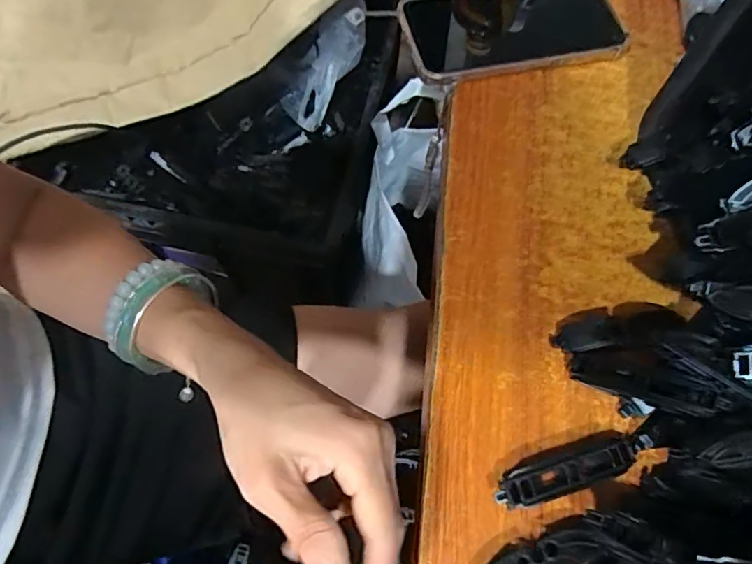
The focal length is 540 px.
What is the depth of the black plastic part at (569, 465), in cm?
28.8
